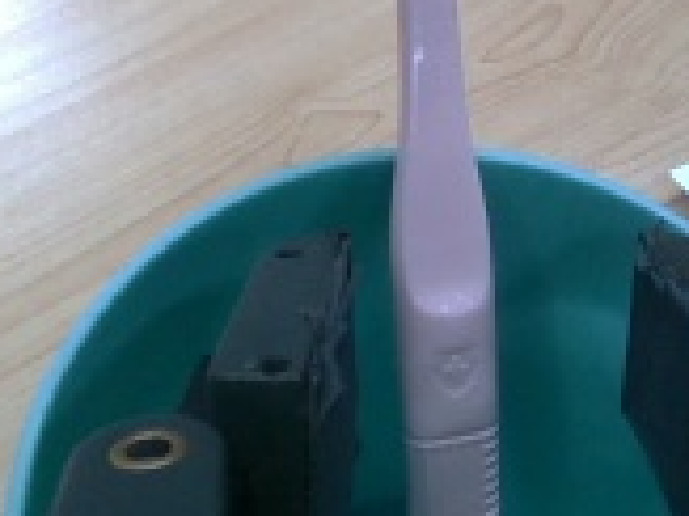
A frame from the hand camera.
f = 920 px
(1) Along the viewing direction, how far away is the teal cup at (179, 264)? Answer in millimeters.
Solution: Close to 103 millimeters.
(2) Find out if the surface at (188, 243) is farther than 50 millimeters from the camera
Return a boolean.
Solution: true
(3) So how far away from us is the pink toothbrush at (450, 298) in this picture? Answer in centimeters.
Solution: Its depth is about 9.0 centimeters.
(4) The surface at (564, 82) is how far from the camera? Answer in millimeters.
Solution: Somewhere near 264 millimeters.
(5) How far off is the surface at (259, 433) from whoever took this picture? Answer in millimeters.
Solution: 76 millimeters or so.
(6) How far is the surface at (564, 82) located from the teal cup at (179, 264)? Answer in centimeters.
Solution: About 18.8 centimeters apart.
